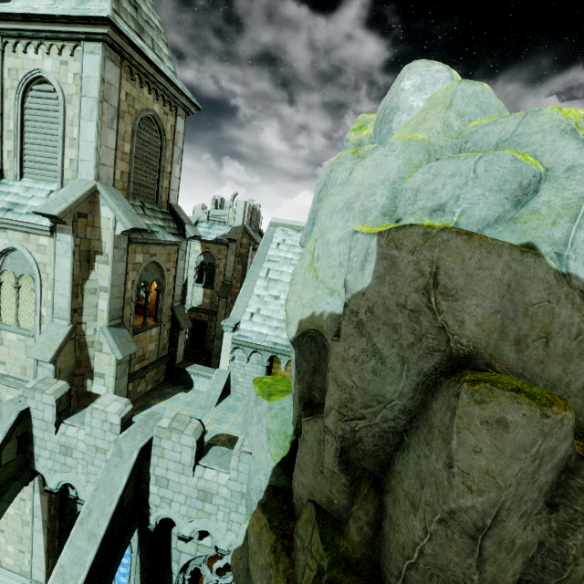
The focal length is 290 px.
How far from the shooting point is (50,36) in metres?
9.70

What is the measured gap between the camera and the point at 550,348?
344cm

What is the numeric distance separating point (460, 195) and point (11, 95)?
15.0m

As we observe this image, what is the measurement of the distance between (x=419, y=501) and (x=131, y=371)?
1264 cm

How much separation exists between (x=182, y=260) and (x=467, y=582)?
14802 mm

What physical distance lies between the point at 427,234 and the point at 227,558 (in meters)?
12.0

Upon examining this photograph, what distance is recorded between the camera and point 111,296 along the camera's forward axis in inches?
423

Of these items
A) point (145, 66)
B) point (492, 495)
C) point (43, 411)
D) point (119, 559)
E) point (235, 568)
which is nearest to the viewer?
point (492, 495)

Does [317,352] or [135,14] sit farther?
[135,14]

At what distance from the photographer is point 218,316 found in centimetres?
2458

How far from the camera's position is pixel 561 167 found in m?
3.75

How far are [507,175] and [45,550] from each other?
60.1 ft

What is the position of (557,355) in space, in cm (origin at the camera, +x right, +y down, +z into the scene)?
(313, 75, 344)

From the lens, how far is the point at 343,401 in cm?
464

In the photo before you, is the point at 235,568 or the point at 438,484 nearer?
the point at 438,484

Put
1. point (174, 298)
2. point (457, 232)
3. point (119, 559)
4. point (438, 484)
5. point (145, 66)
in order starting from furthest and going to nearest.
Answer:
1. point (174, 298)
2. point (145, 66)
3. point (119, 559)
4. point (457, 232)
5. point (438, 484)

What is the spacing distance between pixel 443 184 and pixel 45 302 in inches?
501

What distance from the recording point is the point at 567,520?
123 inches

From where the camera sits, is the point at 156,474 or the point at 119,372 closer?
the point at 156,474

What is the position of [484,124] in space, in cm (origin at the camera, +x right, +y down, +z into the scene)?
(315, -274, 478)

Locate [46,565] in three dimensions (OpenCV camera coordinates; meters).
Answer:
(-9.43, 10.52, 11.24)

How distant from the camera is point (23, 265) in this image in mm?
10477

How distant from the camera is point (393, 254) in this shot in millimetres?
3910
